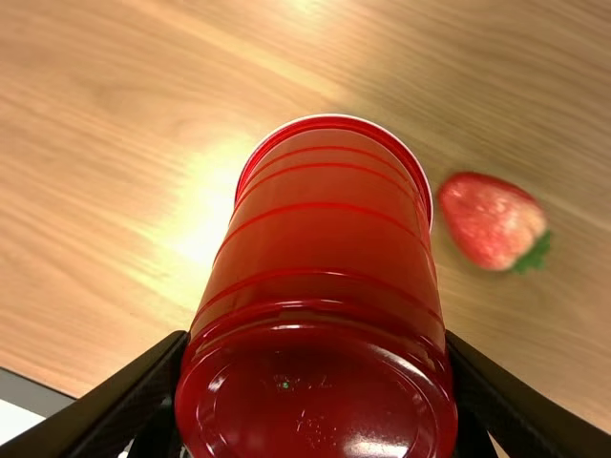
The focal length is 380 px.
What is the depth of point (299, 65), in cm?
26.7
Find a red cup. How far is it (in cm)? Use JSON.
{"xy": [325, 304], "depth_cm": 7.1}
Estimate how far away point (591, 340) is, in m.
0.31
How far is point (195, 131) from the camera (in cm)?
28.2
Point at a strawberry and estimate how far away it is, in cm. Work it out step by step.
Pixel: (492, 220)
Endpoints: (474, 264), (509, 183)
Apparent size = sqrt((509 - 474)^2 + (264 - 183)^2) = 88 px
Physical size ≈ 6.0 cm
Depth = focal length * physical size / apparent size = 380 * 6.0 / 88 = 25.9 cm
